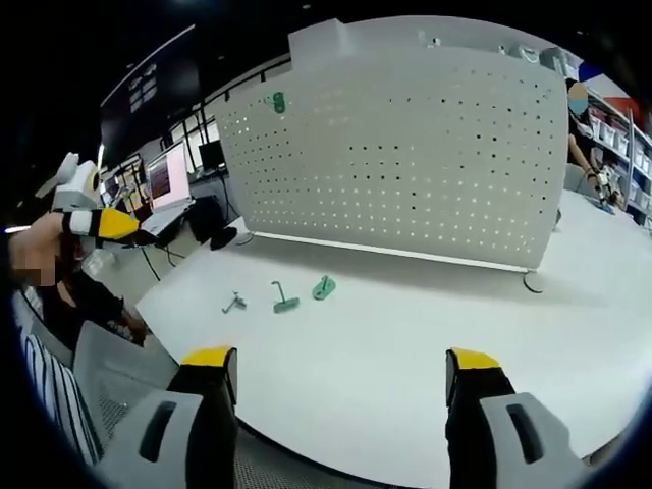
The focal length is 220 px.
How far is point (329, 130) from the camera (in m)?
0.327
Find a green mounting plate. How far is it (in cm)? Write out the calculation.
Position in the image: (324, 287)
Edges: (315, 299), (331, 279)
Apparent span = √((331 − 315)² + (299 − 279)²) = 26 px
Actual span ≈ 4.4 cm
Distance = focal length × actual span / apparent span = 220 × 4.4 / 26 = 37.2 cm
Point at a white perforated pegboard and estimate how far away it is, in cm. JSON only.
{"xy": [420, 150], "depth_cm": 28.6}
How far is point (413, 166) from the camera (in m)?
0.306
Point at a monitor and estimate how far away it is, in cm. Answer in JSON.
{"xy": [168, 183], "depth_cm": 62.8}
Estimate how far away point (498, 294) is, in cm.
27.9
